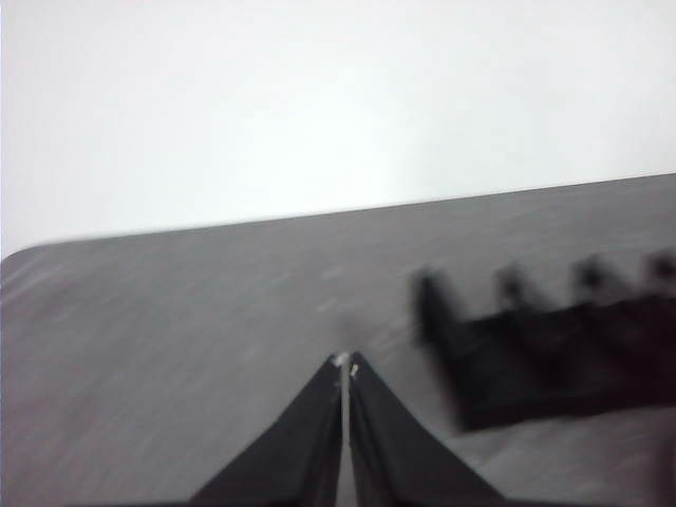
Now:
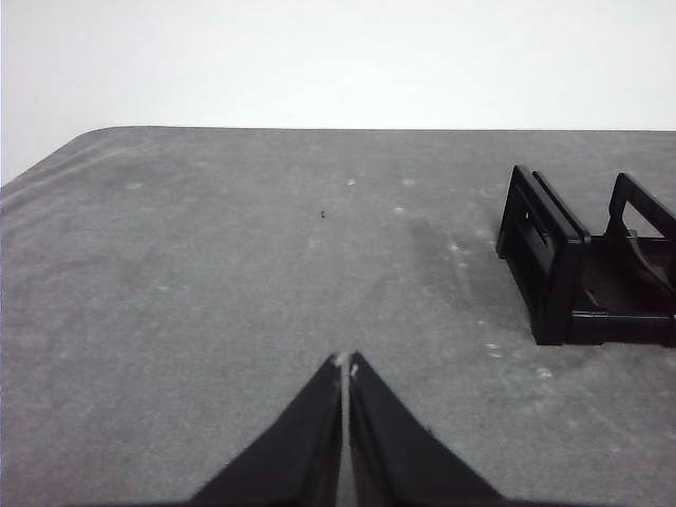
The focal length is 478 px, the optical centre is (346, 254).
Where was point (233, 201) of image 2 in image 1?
[169, 317]
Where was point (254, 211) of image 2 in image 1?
[190, 326]
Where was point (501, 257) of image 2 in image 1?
[423, 343]
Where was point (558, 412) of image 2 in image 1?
hidden
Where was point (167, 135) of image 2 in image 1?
[91, 248]
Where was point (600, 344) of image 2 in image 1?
[514, 420]
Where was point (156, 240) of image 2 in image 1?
[96, 375]
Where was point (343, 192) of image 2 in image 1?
[275, 292]
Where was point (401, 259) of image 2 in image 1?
hidden
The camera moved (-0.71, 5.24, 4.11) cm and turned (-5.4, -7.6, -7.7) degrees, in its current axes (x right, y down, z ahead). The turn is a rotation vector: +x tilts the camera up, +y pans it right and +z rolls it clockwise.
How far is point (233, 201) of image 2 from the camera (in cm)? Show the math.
In image 1: (169, 317)
Lens distortion: small
Corrected for the turn = (169, 317) rotated by (5.4, 7.6, 7.7) degrees = (235, 251)
Shift in y = 251 − 201 = 50 px
Pixels from centre = 251 − 254 = -3 px
Depth = (focal length × move down − pixels from centre × move ahead) ÷ shift = (478 × 5.24 − (-3) × 4.11) ÷ 50 = (2504.72 − (-12.33)) ÷ 50 = 2517.05 ÷ 50 = 50.3 cm
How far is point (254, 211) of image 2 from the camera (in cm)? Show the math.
In image 1: (190, 326)
Lens distortion: small
Corrected for the turn = (190, 326) rotated by (5.4, 7.6, 7.7) degrees = (254, 262)
Shift in y = 262 − 211 = 51 px
Pixels from centre = 262 − 254 = 8 px
Depth = (focal length × move down − pixels from centre × move ahead) ÷ shift = (478 × 5.24 − 8 × 4.11) ÷ 51 = (2504.72 − 32.88) ÷ 51 = 2471.84 ÷ 51 = 48.5 cm
